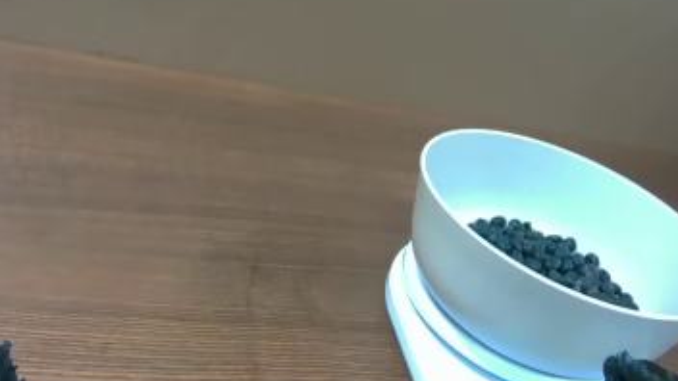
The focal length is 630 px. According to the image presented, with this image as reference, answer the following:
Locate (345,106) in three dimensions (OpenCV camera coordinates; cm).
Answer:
(0.6, -8.4, 62.6)

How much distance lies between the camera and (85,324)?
1.027 ft

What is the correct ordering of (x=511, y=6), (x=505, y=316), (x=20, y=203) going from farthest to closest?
(x=511, y=6) → (x=20, y=203) → (x=505, y=316)

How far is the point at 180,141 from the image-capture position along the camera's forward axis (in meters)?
0.484

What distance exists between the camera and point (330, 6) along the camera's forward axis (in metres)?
0.591

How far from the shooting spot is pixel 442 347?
1.100 feet

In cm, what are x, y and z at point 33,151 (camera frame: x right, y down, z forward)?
(-21.0, -2.7, 42.2)

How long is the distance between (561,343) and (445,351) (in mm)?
65

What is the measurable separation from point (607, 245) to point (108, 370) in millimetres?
302

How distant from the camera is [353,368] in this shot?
1.114ft

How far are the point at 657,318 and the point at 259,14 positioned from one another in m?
0.436

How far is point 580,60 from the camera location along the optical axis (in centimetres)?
67.7

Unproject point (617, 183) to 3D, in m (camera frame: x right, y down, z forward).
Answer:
(0.174, -0.004, 0.393)

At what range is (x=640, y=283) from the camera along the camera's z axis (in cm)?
38.0

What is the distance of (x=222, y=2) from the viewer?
22.44 inches

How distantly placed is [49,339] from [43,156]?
16.4cm

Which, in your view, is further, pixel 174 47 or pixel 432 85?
pixel 432 85

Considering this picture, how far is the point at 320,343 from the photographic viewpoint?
13.67 inches

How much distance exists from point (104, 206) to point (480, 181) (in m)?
0.240

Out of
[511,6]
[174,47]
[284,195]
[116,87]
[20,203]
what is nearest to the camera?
[20,203]

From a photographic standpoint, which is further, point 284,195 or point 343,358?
point 284,195

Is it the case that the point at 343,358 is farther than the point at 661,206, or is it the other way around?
the point at 661,206

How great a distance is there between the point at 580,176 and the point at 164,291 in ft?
0.875
